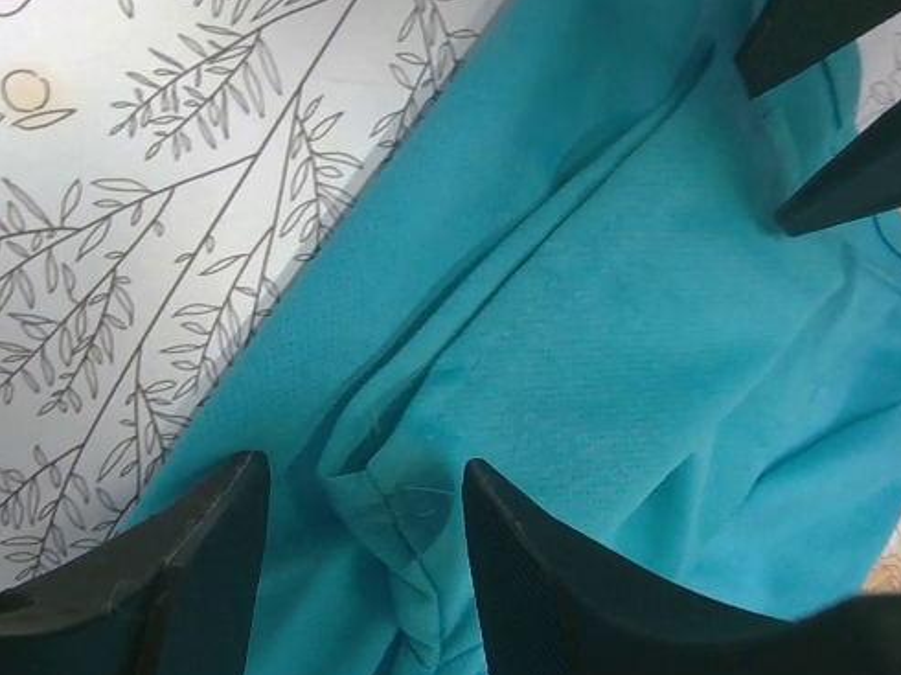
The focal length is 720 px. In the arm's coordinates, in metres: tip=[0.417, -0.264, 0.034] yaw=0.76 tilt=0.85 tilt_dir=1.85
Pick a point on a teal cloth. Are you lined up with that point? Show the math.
Teal cloth: pixel (561, 295)
Going straight down, the gripper lands at: (359, 470)
Error right in the picture ≈ 0.052 m
Error up in the picture ≈ 0.036 m
Picture right, in the arm's axes = (cos(yaw), sin(yaw)) = (cos(0.76), sin(0.76)) = (0.725, 0.689)
Picture up, in the arm's axes = (-sin(yaw), cos(yaw)) = (-0.689, 0.725)
Move = error right × picture right + error up × picture up = 0.052 × (0.725, 0.689) + 0.036 × (-0.689, 0.725) = (0.013, 0.062) m
Target = tip + move = (0.417, -0.264) + (0.013, 0.062) = (0.430, -0.202) m
Distance to move = √(0.013² + 0.062²) = 0.063 m
Lined up (within 0.02 m)? 0.063 ≥ 0.02, so no
